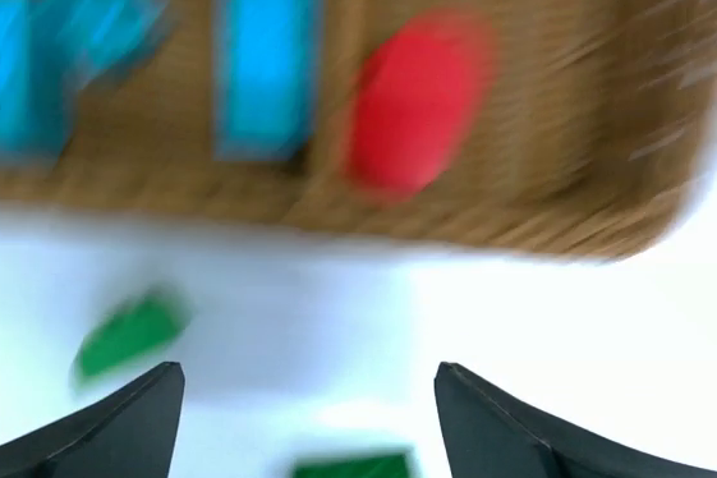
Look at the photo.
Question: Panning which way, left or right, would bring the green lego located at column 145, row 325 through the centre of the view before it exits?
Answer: Left.

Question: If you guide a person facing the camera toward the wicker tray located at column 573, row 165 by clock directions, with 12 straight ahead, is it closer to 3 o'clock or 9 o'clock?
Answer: 9 o'clock.

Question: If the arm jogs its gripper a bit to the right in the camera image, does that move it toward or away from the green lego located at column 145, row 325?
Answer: Away from.

